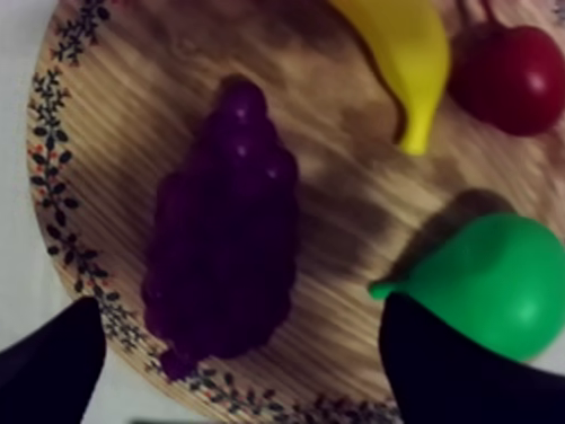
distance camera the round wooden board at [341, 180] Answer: about 192 mm
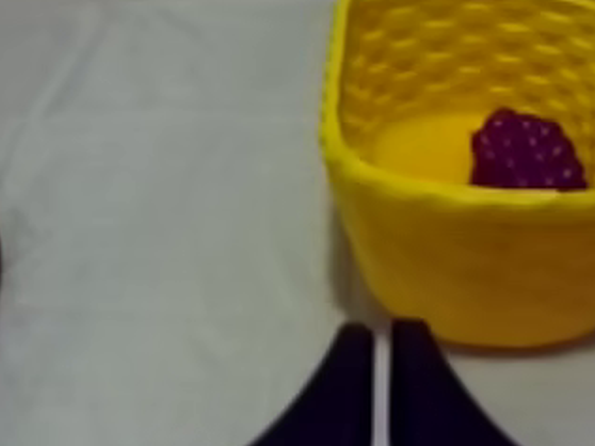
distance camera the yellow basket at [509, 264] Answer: about 248 mm
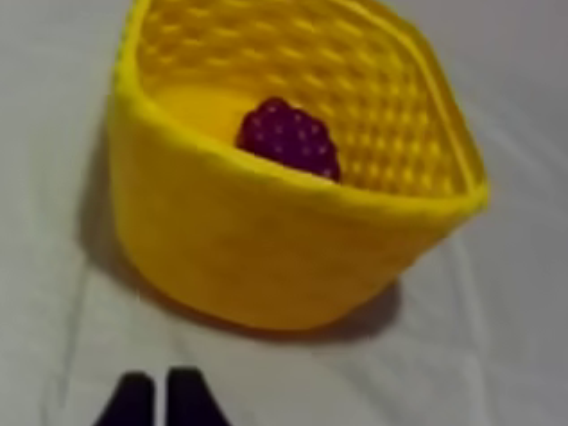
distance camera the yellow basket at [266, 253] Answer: about 256 mm
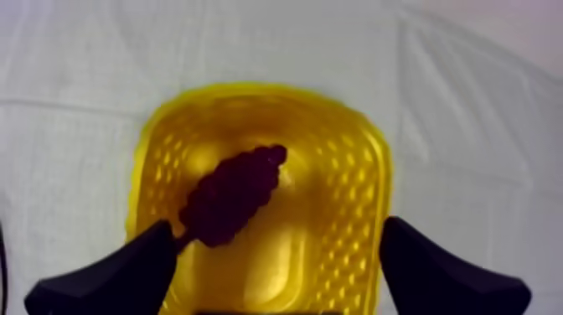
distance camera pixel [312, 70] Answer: about 318 mm
